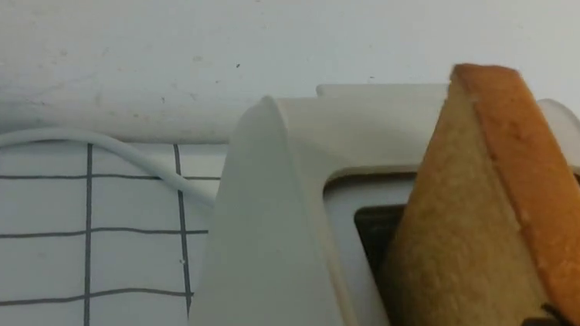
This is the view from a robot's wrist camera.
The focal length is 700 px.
the spot at pixel <417, 151> range from camera (cm): 20.3
camera proximity the spot at pixel <472, 298> vs the spot at pixel <176, 67>: spot at pixel <472, 298>
viewer distance to the spot at pixel <156, 153> (cm): 41.9
sensor-to-spot at pixel <8, 10> distance (cm): 36.4
estimated depth of the spot at pixel <548, 185> (cm): 11.8
d(the spot at pixel <402, 43>, the spot at pixel <417, 151>) (cm): 22.4
